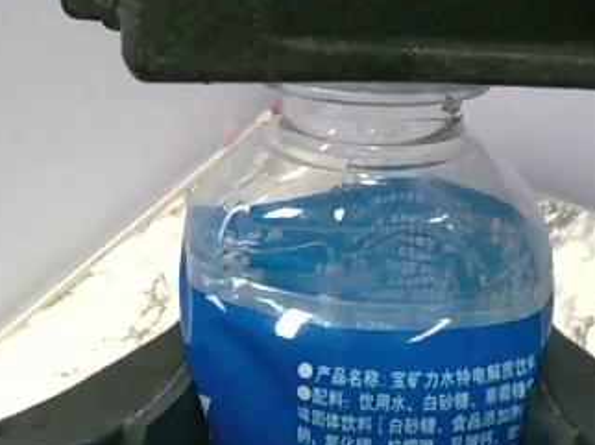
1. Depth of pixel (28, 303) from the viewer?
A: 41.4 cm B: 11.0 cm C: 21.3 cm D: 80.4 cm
D
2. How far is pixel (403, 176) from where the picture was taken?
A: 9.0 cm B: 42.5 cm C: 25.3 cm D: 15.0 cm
A
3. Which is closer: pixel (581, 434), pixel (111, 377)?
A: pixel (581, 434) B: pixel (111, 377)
A
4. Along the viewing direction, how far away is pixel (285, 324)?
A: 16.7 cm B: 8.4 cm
B
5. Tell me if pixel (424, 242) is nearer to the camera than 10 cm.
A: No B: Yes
B
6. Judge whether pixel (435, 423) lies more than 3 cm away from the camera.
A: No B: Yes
B
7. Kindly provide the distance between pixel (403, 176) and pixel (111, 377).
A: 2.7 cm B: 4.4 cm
B
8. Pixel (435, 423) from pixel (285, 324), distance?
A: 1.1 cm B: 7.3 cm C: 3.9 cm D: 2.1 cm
D
